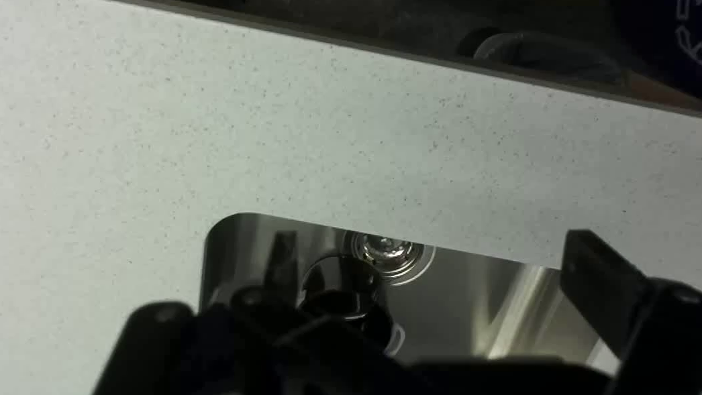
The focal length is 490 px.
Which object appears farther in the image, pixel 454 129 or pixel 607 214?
pixel 607 214

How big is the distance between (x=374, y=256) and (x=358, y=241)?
0.094 feet

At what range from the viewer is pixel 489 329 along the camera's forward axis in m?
0.650

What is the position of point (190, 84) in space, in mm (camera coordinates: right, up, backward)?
(-123, 87, -370)

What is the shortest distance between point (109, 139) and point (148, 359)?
0.345m

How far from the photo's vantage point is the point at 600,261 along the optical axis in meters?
0.139

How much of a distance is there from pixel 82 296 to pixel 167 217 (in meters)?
0.131

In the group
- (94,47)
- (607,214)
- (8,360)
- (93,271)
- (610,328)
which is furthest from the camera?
(8,360)

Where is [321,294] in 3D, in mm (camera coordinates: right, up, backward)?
(-33, -108, -548)

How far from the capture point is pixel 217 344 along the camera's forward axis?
4.39 inches

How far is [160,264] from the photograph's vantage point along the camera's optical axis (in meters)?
0.445

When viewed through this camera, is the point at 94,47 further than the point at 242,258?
No

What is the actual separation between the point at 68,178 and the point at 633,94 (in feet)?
1.514

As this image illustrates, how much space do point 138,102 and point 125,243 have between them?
0.134 metres

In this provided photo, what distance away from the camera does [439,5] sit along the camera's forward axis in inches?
36.35

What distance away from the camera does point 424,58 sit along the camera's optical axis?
364mm

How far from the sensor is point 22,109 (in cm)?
38.0

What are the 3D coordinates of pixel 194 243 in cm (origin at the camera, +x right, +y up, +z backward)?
(-13.9, -4.1, -43.4)

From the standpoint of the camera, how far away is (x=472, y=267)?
621mm

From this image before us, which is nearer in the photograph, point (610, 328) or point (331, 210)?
point (610, 328)

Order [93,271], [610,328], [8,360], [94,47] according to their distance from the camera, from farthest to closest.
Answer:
[8,360] → [93,271] → [94,47] → [610,328]

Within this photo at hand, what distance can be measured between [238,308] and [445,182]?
311 millimetres

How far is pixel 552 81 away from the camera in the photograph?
37.5 cm
